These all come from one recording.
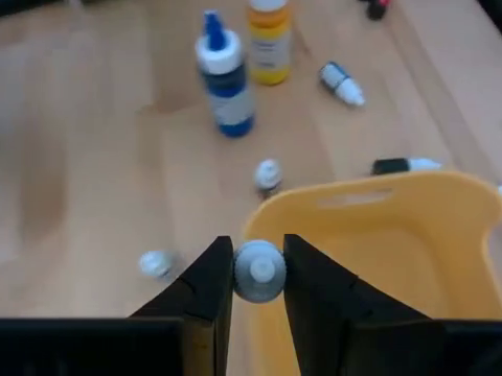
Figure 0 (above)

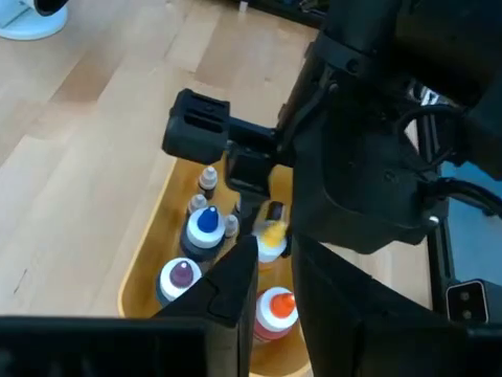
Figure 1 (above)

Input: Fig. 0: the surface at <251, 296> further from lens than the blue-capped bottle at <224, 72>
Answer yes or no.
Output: no
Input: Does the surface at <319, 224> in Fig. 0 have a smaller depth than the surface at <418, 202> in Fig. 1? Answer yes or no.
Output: no
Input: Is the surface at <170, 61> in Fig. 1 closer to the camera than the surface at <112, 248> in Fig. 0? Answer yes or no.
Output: no
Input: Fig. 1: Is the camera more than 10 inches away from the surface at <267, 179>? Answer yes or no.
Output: no
